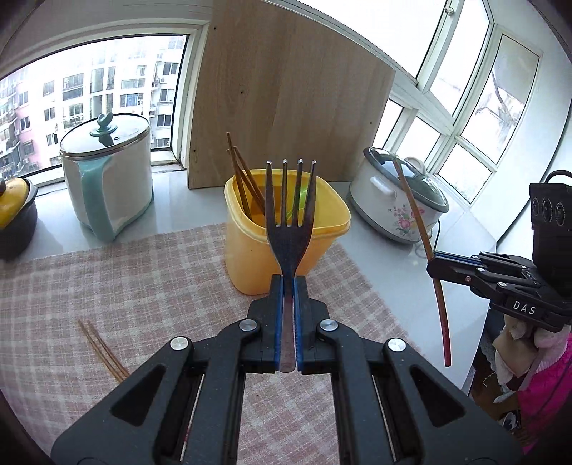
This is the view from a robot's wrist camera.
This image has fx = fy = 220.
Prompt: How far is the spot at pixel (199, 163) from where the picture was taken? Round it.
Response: 40 centimeters

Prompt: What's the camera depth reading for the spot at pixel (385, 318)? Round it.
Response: 33 centimeters

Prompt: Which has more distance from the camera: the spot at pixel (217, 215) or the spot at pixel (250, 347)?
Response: The spot at pixel (217, 215)

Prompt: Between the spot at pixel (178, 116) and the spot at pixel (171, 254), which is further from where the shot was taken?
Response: The spot at pixel (178, 116)

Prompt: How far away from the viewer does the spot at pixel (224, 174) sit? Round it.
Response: 45 centimeters

